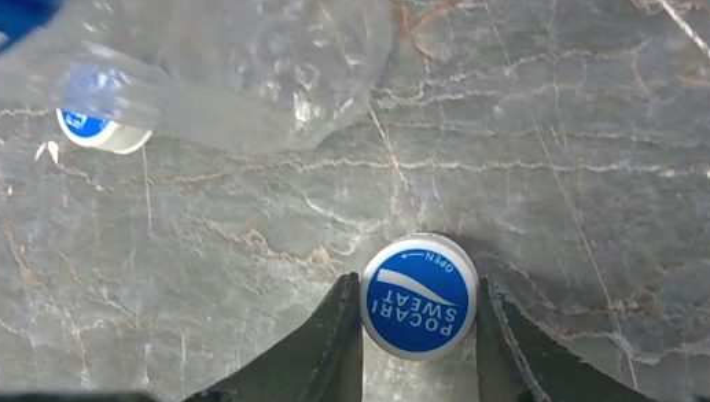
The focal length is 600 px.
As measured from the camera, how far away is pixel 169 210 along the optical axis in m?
0.201

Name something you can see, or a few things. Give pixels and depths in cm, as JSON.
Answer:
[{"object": "table", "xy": [674, 95], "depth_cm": 13.1}, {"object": "blue cap", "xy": [420, 292], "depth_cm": 13.1}]

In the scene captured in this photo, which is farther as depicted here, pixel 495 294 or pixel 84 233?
pixel 84 233

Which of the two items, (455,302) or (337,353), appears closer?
(337,353)

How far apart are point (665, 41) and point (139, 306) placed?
17.6 cm

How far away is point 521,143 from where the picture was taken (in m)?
0.148

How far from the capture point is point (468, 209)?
0.153 m

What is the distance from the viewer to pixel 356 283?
136 mm

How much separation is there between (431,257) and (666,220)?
56 mm

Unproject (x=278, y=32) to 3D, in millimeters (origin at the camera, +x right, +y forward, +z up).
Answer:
(-22, 181, 50)

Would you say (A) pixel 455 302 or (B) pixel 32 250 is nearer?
(A) pixel 455 302

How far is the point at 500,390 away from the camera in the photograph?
8.8 centimetres

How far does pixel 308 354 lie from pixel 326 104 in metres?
0.094

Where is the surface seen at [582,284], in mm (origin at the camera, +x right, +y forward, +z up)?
(56, 139, -20)

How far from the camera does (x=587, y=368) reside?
0.276 ft

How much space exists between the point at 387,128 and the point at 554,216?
5.2 centimetres

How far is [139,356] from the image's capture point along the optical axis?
20.4 centimetres

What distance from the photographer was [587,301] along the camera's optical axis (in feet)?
0.454
